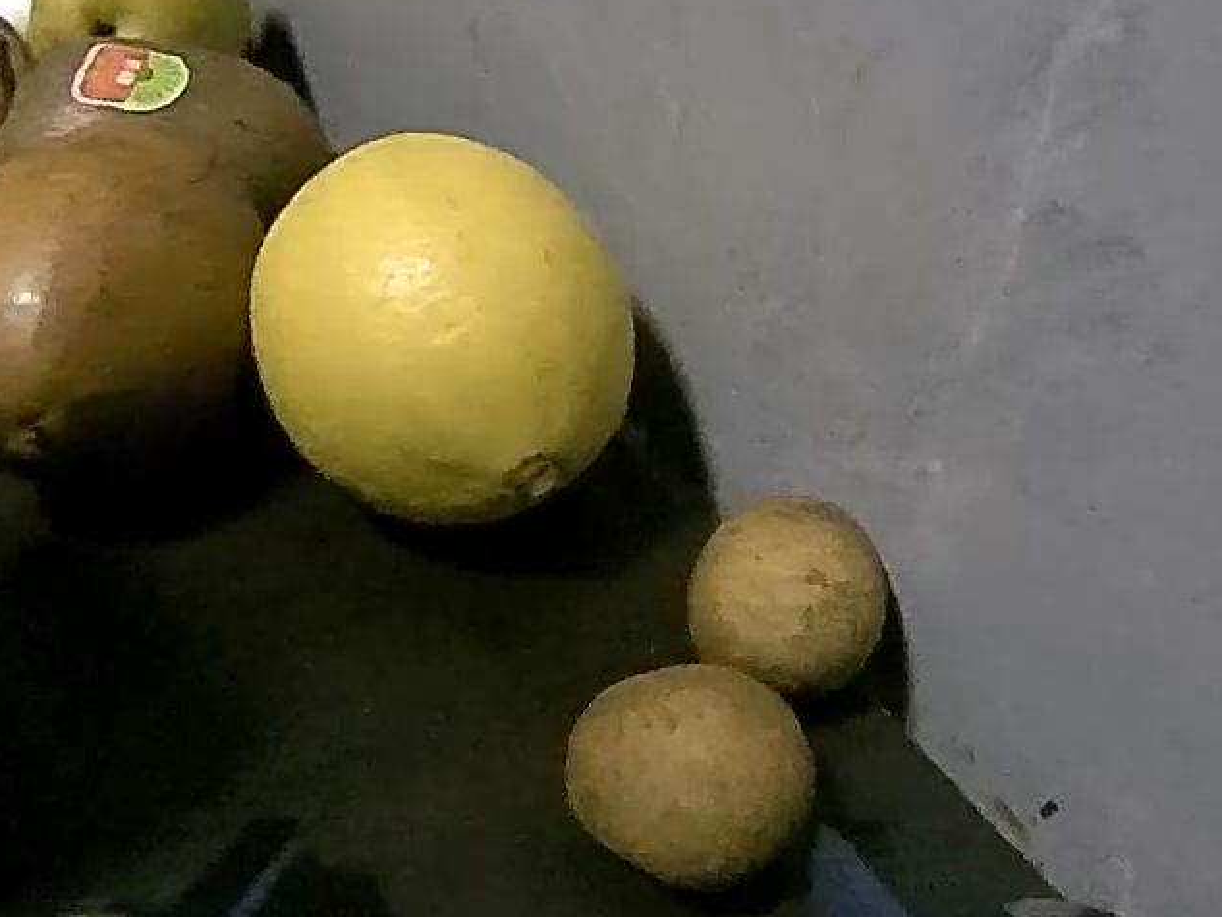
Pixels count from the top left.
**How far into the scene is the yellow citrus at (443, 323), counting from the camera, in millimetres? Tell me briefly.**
From where the picture was taken, the yellow citrus at (443, 323) is about 190 mm away.

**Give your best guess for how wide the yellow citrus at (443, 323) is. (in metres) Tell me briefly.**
The yellow citrus at (443, 323) is approximately 0.051 m in width.

